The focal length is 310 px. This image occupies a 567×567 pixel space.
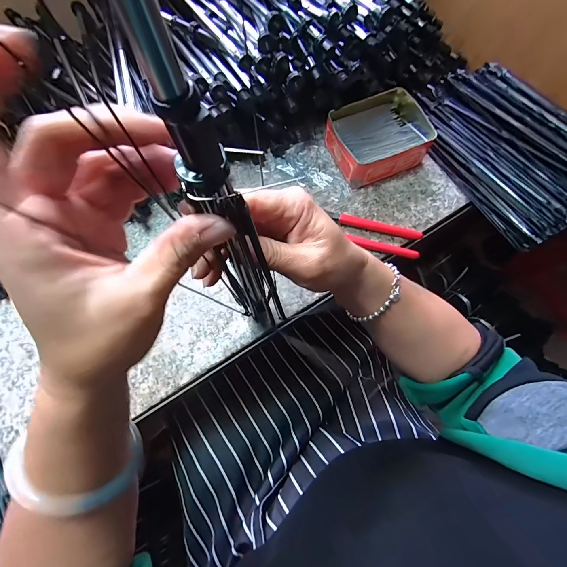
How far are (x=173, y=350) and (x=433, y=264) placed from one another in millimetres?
906

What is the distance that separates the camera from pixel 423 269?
3.350 ft

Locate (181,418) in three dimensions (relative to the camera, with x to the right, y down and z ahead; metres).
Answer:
(-0.155, 0.206, 0.473)

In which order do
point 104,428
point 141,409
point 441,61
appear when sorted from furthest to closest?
point 441,61 → point 141,409 → point 104,428

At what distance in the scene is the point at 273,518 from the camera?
0.360 metres

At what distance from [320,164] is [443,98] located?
231mm

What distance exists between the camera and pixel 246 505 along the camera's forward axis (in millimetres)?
415

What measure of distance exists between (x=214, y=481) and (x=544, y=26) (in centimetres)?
74.5

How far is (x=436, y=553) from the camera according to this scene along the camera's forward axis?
0.207m

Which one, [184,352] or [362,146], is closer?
[184,352]

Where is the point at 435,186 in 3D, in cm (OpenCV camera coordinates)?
(21.0, -13.4, 42.9)

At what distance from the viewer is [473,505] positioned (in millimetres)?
222

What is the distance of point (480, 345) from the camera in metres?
0.282

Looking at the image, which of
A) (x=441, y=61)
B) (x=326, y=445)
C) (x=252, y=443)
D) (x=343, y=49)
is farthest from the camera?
(x=441, y=61)

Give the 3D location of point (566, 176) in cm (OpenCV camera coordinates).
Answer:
(35.6, -13.4, 39.0)

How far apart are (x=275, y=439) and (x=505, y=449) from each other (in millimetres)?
316

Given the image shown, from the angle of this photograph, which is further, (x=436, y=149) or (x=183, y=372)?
(x=436, y=149)

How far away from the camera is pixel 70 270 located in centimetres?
12.0

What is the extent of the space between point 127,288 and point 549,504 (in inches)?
10.88

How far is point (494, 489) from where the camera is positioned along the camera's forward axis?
0.224 meters

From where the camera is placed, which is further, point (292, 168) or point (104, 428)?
point (292, 168)

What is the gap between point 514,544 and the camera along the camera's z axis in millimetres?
188

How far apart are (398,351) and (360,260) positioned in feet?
0.394
